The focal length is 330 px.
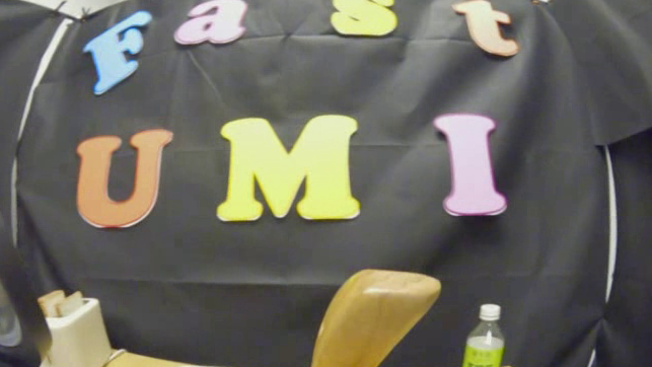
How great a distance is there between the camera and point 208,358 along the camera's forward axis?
2.295ft

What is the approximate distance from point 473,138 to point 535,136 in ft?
0.678

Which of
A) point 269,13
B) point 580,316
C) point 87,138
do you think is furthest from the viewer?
point 269,13

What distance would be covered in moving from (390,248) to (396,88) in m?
0.483

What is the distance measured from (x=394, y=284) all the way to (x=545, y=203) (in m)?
0.861

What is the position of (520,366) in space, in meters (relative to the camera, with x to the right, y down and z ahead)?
(0.544, 0.532, 0.645)

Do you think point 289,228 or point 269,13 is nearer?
point 289,228

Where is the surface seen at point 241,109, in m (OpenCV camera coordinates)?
(-0.220, -0.229, 0.839)

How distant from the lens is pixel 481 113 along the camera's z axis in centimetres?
80.7

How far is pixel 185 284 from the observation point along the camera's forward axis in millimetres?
736

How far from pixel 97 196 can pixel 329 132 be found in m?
0.665

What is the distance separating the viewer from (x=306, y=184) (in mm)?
807

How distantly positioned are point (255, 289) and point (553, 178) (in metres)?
0.858

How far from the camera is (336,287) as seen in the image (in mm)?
745

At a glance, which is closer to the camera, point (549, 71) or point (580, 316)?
point (580, 316)

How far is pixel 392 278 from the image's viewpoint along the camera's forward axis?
0.301 ft

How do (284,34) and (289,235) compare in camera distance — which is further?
(284,34)

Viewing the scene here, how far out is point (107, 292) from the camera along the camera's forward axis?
706 millimetres

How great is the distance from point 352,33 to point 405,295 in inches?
37.63

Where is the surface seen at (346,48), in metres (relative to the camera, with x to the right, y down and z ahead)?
(0.055, -0.445, 0.867)

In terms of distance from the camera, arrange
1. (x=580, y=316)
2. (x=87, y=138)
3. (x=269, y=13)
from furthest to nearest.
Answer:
(x=269, y=13) → (x=87, y=138) → (x=580, y=316)

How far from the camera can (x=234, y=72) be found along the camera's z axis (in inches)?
33.57

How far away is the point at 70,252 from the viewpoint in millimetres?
712
